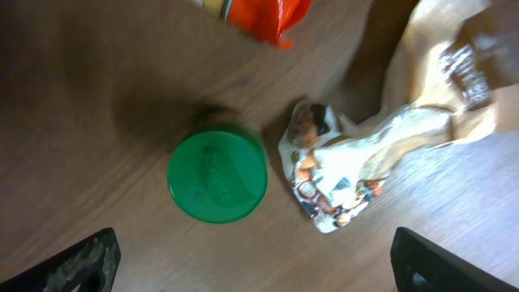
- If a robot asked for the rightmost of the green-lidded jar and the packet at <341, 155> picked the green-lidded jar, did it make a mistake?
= yes
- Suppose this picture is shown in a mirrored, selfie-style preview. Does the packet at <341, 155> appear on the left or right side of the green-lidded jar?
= left
